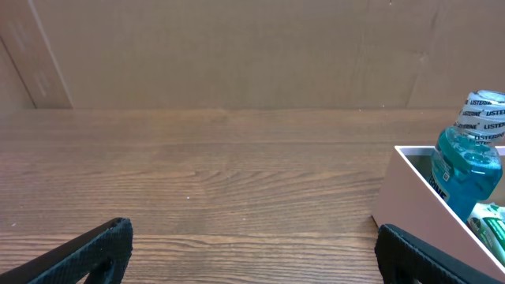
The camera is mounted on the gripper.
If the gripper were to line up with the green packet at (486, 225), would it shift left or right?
right

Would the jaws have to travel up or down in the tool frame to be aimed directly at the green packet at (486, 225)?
down

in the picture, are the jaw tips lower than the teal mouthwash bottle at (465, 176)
yes

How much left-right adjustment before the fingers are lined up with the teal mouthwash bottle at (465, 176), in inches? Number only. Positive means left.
-6.6

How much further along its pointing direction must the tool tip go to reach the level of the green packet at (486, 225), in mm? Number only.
138

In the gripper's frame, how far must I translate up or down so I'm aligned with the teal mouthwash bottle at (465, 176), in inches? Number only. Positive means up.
-1.5

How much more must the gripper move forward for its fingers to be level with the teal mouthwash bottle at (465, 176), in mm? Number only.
97

